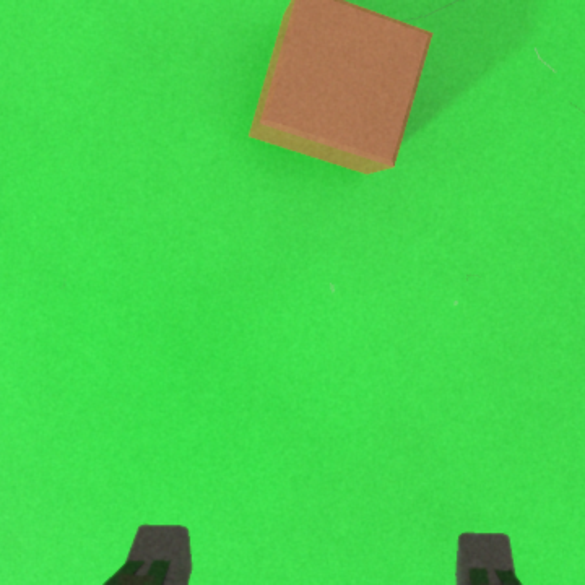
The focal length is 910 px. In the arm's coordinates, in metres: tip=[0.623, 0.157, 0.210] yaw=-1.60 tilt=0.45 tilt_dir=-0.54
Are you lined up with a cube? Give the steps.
Cube: pixel (340, 83)
Where the gripper would land: (260, 418)
Gap right in the picture ≈ 0.016 m
Gap up in the picture ≈ 0.098 m
Picture right, in the arm's axes = (cos(yaw), sin(yaw)) = (cos(-1.60), sin(-1.60)) = (-0.029, -1.000)
Picture up, in the arm's axes = (-sin(yaw), cos(yaw)) = (1.000, -0.029)
Move = gap right × picture right + gap up × picture up = 0.016 × (-0.029, -1.000) + 0.098 × (1.000, -0.029) = (0.098, -0.019) m
Goal = tip + move = (0.623, 0.157) + (0.098, -0.019) = (0.721, 0.138) m
Length of the move = √(0.098² + (-0.019)²) = 0.100 m
Lined up (within 0.02 m)? 0.100 ≥ 0.02, so no
